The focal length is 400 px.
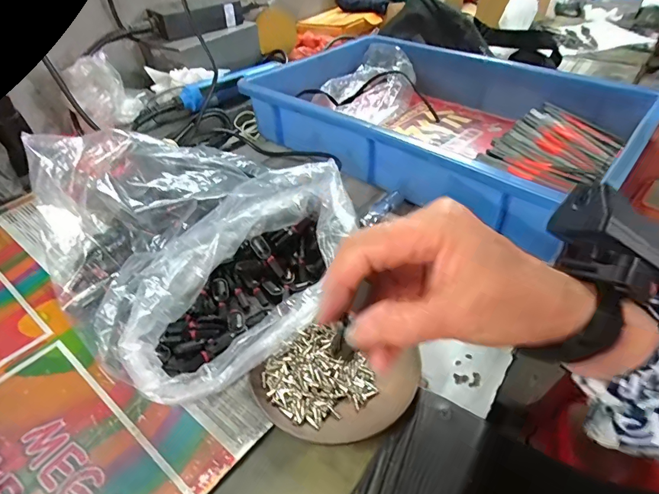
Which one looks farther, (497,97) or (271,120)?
(497,97)

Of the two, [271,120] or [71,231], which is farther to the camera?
[271,120]

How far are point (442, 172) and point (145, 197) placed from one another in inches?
10.46

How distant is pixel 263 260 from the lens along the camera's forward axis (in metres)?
0.34

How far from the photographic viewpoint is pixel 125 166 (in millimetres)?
342

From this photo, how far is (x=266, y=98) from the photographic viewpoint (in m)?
0.49

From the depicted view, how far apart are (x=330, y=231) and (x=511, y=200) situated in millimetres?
155

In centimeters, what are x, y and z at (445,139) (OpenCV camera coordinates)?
(15.5, -14.3, 53.6)

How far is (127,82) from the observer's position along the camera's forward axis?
0.61 metres

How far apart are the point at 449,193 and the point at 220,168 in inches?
8.91

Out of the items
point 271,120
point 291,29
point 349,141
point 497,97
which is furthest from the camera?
point 291,29

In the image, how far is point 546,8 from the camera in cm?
98.1

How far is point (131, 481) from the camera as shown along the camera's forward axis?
0.780 feet

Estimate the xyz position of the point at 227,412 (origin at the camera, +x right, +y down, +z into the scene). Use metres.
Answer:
(-0.067, 0.110, 0.265)

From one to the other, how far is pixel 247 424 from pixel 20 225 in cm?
35.5

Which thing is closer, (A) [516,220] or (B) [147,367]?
(B) [147,367]

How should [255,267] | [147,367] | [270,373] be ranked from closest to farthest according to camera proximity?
1. [147,367]
2. [270,373]
3. [255,267]

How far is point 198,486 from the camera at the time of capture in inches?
9.17

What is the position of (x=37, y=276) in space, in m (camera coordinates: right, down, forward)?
(-0.268, 0.027, 0.368)

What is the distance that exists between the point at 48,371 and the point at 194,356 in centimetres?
11.7

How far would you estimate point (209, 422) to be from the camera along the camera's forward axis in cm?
26.0

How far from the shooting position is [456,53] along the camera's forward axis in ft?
1.91

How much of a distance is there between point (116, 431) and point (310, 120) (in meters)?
0.35
